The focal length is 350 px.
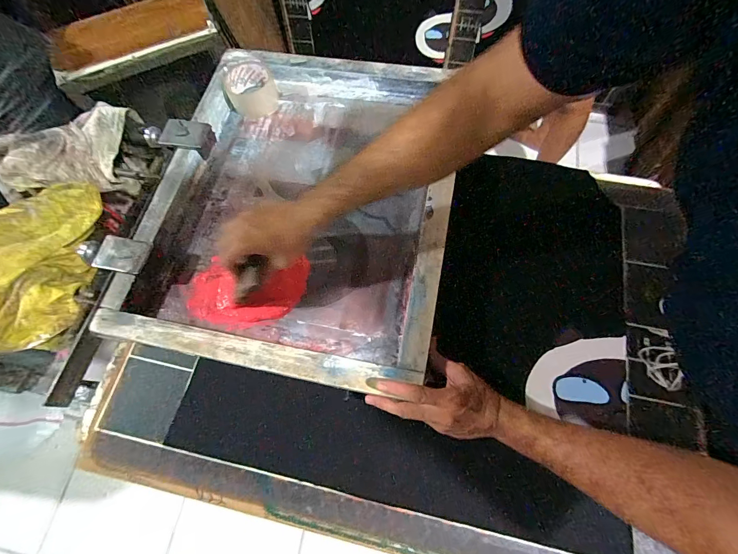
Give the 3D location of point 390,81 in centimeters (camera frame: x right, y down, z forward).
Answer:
(3.9, -36.0, 63.7)

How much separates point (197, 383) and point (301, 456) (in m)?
0.183

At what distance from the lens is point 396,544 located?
425 mm

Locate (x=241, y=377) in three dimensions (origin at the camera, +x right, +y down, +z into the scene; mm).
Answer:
(-188, 148, 511)

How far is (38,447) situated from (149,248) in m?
1.182

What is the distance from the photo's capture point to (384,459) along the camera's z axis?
0.467 metres

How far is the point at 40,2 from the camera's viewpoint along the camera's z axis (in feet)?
3.908

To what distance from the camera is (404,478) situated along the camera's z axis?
17.86 inches

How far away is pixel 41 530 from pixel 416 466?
56.35 inches

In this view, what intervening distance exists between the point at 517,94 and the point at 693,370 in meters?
0.457

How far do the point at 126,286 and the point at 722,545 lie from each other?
0.675m

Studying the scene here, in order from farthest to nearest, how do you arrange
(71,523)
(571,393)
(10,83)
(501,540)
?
(71,523), (10,83), (571,393), (501,540)

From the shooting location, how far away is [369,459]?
467 millimetres

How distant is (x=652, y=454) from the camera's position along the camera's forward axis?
12.04 inches

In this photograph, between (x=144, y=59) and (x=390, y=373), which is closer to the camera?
(x=390, y=373)

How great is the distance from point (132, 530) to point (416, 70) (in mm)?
1546

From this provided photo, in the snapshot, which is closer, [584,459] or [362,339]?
[584,459]

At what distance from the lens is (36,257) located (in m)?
0.517

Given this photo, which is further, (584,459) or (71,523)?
(71,523)

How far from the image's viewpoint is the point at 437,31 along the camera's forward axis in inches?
56.11

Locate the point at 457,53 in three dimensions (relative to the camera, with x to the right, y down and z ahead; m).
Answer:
(0.390, -0.978, 1.519)

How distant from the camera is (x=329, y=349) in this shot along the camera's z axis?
0.484m

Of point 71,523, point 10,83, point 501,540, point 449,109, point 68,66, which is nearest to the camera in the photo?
point 449,109
